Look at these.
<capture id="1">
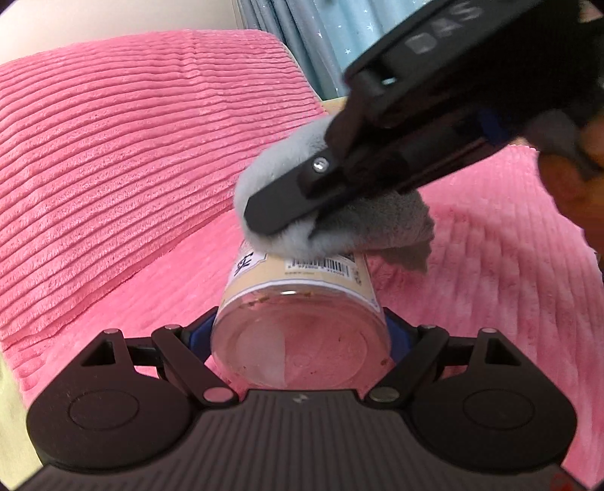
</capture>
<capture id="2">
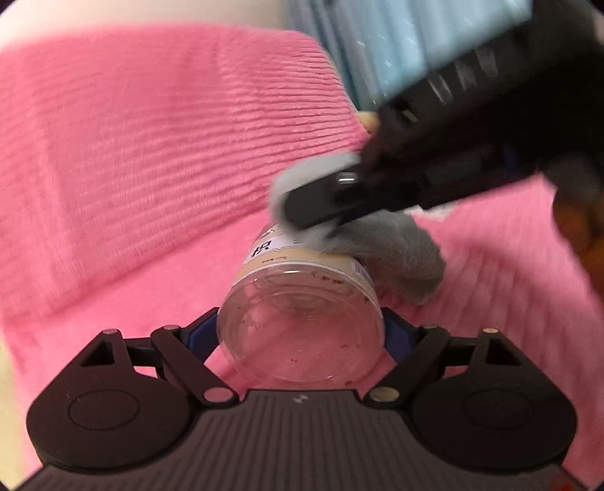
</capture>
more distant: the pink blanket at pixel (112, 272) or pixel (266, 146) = Pixel (266, 146)
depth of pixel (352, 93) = 762 mm
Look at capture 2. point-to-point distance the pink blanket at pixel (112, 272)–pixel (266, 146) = 337 mm
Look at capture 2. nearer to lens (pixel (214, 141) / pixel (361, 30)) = Pixel (214, 141)
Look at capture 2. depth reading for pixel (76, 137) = 264 mm
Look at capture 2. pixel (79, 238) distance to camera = 282 mm
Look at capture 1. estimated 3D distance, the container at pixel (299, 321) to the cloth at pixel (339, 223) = 49 mm
